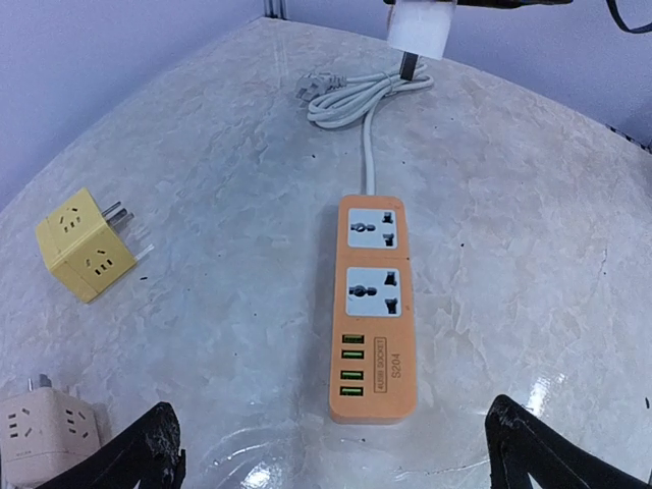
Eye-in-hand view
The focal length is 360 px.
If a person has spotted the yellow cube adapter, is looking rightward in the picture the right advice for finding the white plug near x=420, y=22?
yes
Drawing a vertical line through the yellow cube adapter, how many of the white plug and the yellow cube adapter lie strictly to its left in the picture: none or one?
none
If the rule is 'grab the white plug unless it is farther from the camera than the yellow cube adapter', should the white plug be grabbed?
yes
